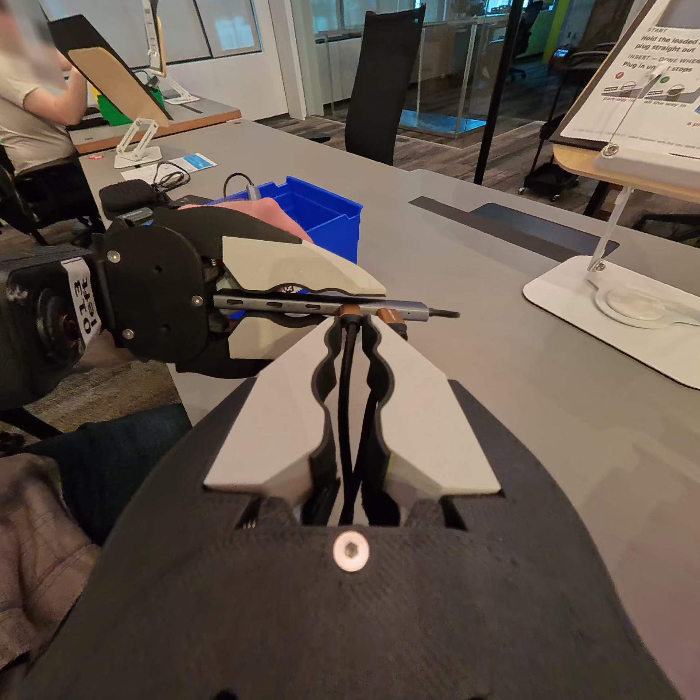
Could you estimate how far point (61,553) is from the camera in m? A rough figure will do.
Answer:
It's about 0.25 meters away.
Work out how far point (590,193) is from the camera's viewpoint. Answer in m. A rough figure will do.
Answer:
2.13 meters or so.
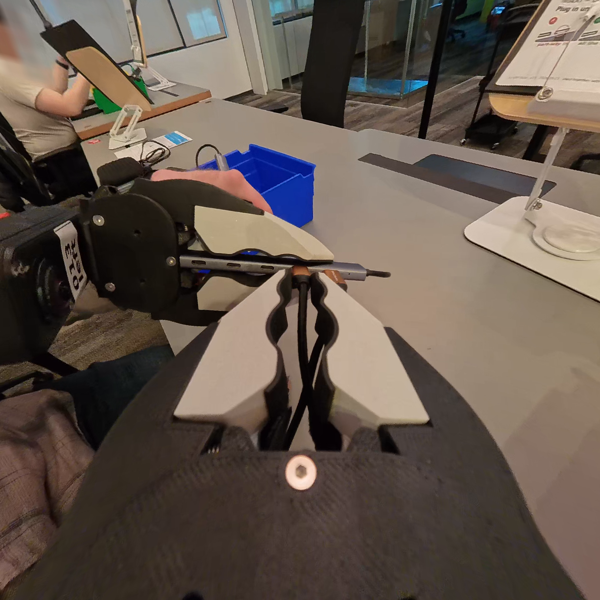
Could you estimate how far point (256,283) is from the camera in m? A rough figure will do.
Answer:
It's about 0.17 meters away.
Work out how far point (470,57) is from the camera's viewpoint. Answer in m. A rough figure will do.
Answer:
3.82 meters or so.
